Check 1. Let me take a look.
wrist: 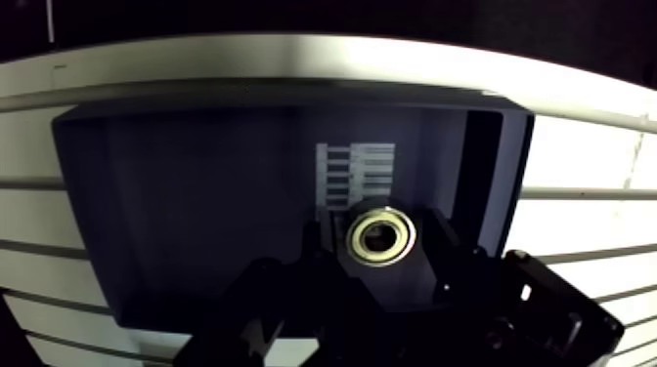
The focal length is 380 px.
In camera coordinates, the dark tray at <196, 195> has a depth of 17.9 centimeters.
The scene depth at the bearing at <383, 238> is 18.1 centimeters.
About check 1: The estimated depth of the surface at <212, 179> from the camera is 17.5 centimeters.
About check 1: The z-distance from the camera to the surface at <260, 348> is 10.8 centimeters.
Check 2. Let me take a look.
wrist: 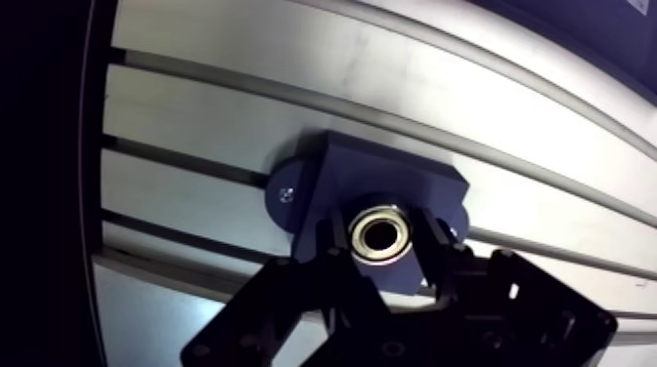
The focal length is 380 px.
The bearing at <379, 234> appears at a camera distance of 17.9 centimeters.
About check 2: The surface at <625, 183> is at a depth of 20.5 centimeters.
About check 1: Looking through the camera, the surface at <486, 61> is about 15.7 centimeters away.
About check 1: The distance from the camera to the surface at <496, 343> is 7.8 centimeters.
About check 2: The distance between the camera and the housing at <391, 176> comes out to 17.5 centimeters.
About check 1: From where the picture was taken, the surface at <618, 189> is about 19.4 centimeters away.
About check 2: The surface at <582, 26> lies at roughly 15.8 centimeters from the camera.
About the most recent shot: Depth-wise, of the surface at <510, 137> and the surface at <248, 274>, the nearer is the surface at <510, 137>.
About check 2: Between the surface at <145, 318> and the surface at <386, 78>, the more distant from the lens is the surface at <145, 318>.
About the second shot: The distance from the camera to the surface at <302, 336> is 24.0 centimeters.
